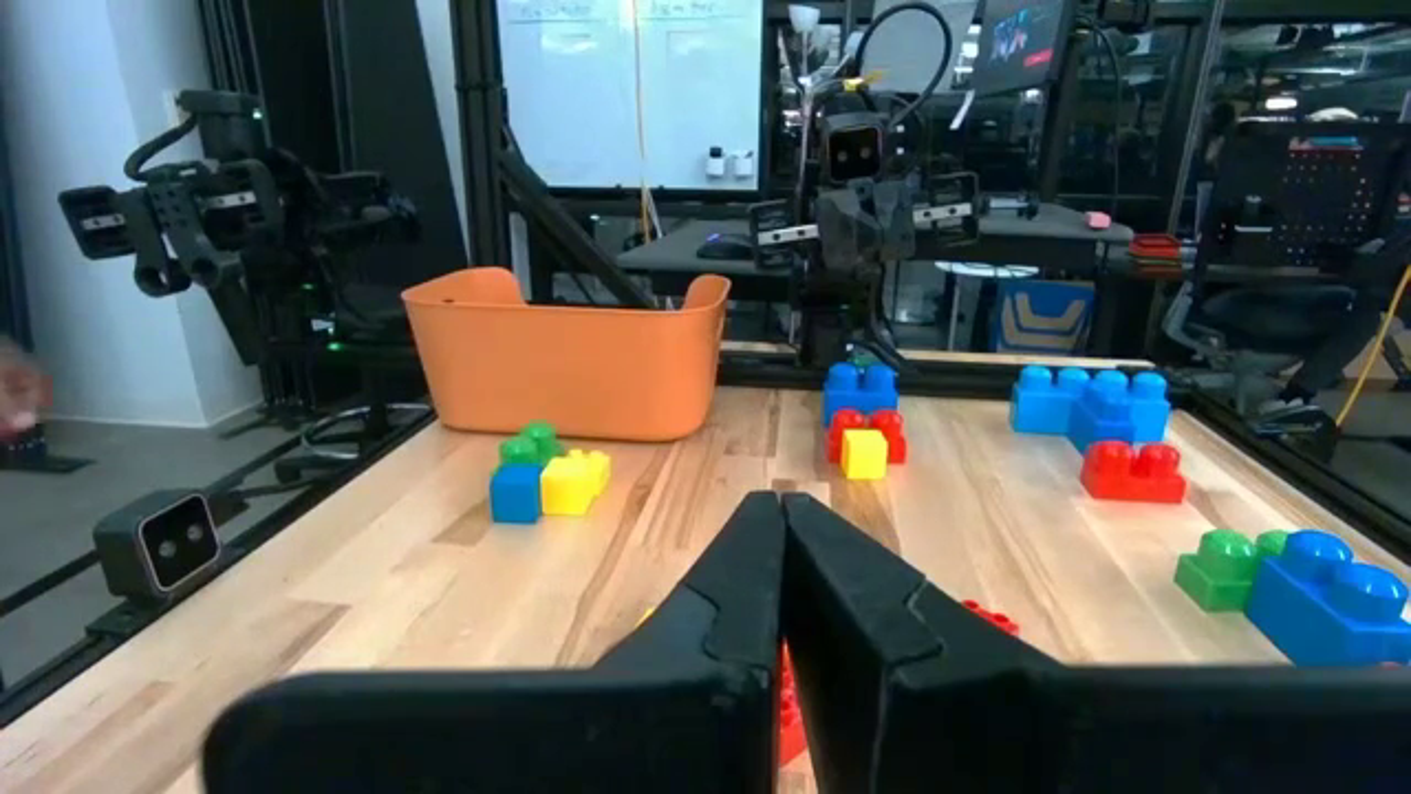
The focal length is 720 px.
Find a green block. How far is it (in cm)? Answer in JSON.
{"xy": [1218, 570], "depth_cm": 40.2}
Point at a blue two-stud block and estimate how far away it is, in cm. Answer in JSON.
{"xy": [1041, 398], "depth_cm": 65.1}
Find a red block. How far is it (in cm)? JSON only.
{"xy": [1138, 477], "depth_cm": 52.5}
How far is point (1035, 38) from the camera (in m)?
1.063
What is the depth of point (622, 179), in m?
3.253
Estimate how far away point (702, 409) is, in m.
0.642
